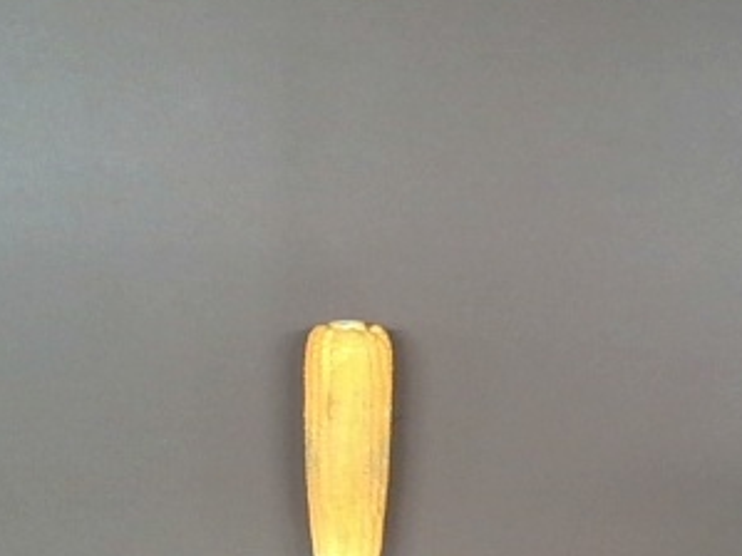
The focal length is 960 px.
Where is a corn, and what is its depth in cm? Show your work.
Position in the image: (351, 450)
Edges: (303, 451), (393, 451)
Size in pixels = 393 - 303 = 90 px
True size ≈ 5.2 cm
Depth = focal length × true size / size in pixels = 960 × 5.2 / 90 = 55.5 cm
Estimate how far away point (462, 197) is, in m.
0.579
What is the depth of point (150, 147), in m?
0.568
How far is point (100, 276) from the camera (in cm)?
57.8
